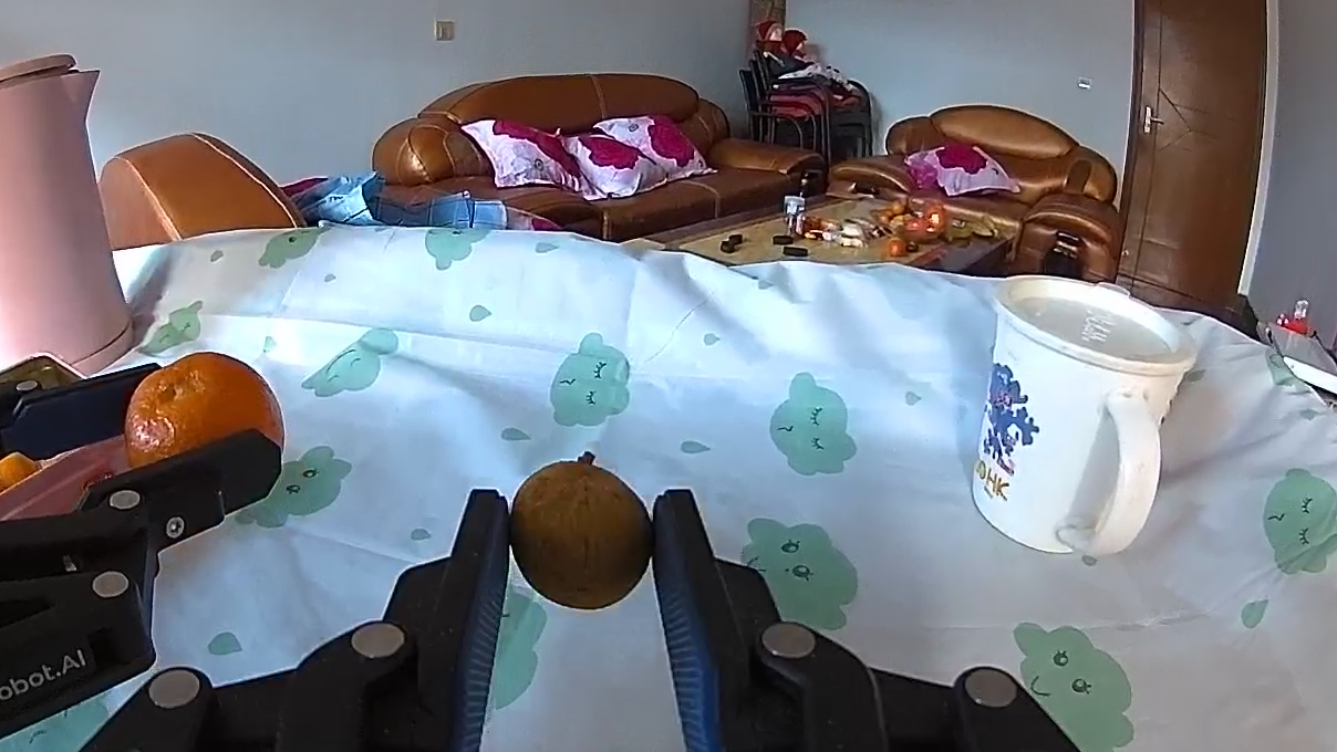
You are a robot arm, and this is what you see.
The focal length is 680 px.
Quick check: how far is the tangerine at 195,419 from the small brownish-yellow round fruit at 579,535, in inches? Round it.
About 4 inches.
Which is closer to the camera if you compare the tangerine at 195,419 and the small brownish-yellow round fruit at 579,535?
That's the small brownish-yellow round fruit.
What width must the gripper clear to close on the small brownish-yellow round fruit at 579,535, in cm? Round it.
Maybe 3 centimetres.
